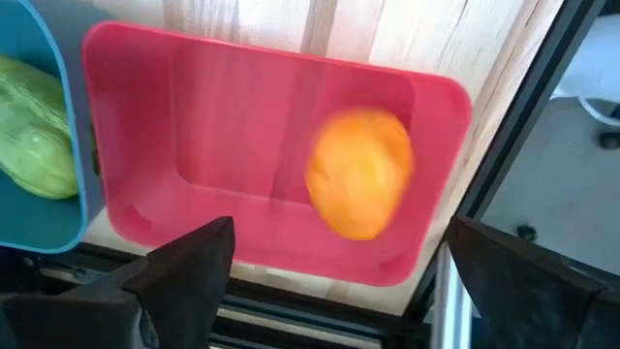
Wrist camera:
<question>How far apart sideways are the gripper tips and the teal basket located at (44, 24), and in what direction? Give it in centimeters.</question>
<answer>left 12.0</answer>
<question>The gripper needs to line up with the orange fruit located at (360, 163); what side-to-side move does that take? Give it in centimeters.</question>
<answer>right 1.5</answer>
<question>Say whether the green squash located at (35, 139) is less than 27 centimetres from the pincer tips.</question>
<answer>yes</answer>
<question>How far do you have to raise or lower the gripper, in its own frame, to point straight at the orange fruit located at (360, 163)? Give it in centimeters.</question>
<answer>up 0.6</answer>
<question>Tell me the up/down offset of the teal basket located at (44, 24) relative to the end effector's line of sight in the wrist image. Give it in centimeters.</question>
<answer>up 7.1</answer>
